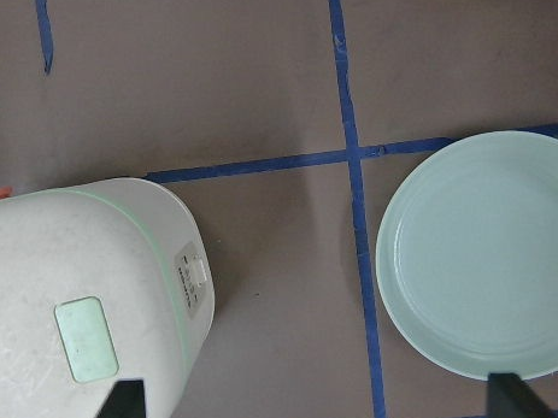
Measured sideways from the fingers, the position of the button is 112 mm left.
